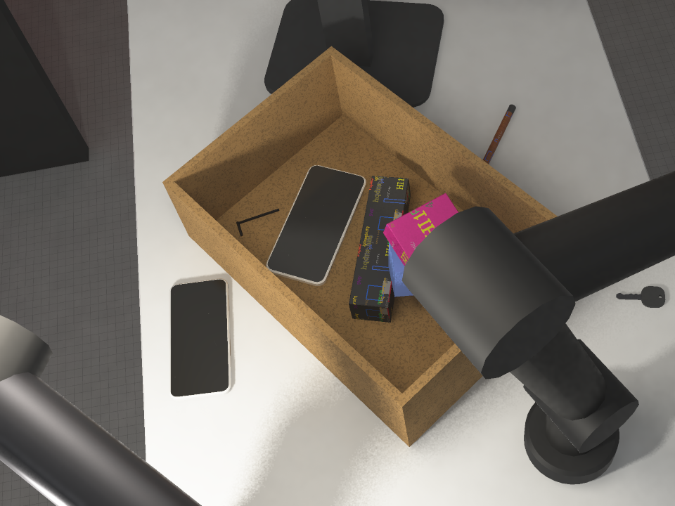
is the phone seen at 200,340 over 5 centimetres wide
Answer:
Yes.
closer to camera: the key seen at 647,296 or the monitor seen at 375,50? Answer in a sentence.
Answer:
Looking at the key seen at 647,296 and the monitor seen at 375,50, what sits nearer the lens is the key.
Say the depth of the phone seen at 200,340. Report lengths in centimeters. Answer in a sentence.
Answer:
The phone seen at 200,340 has a depth from the camera of 115.6 centimetres.
